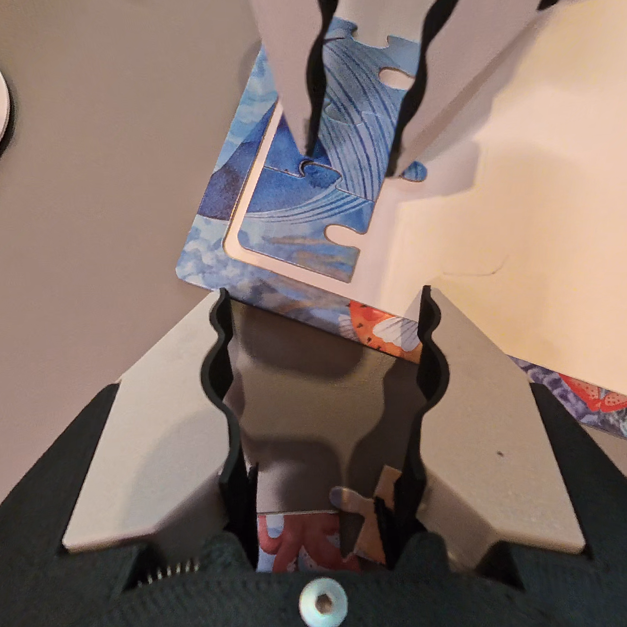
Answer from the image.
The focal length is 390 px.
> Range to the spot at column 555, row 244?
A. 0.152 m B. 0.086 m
A
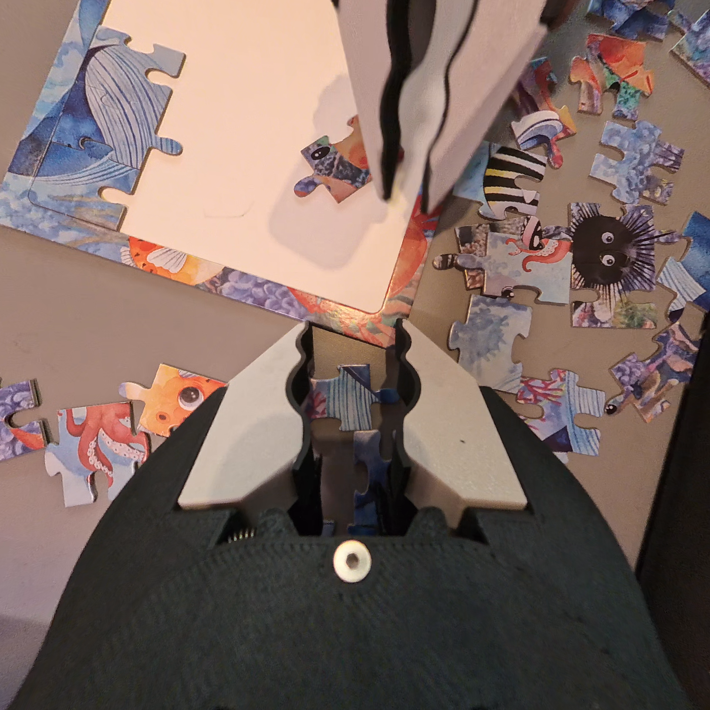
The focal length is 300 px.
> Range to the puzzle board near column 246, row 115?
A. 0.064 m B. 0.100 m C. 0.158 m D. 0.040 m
C
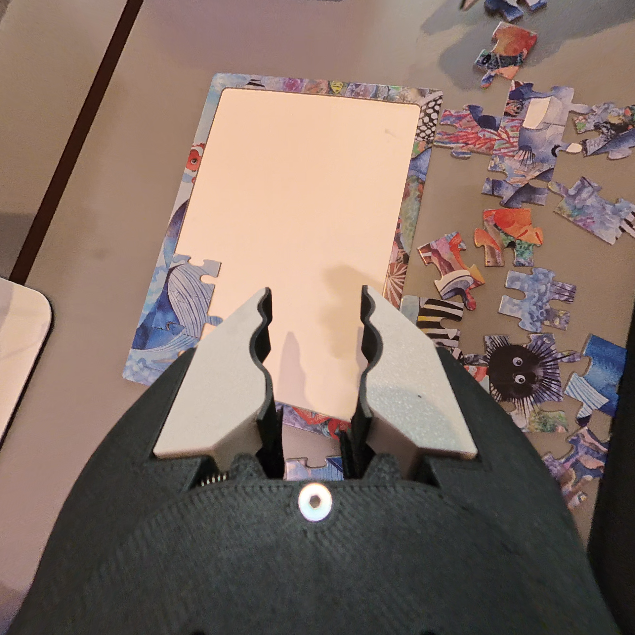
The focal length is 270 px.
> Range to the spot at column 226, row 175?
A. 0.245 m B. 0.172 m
A
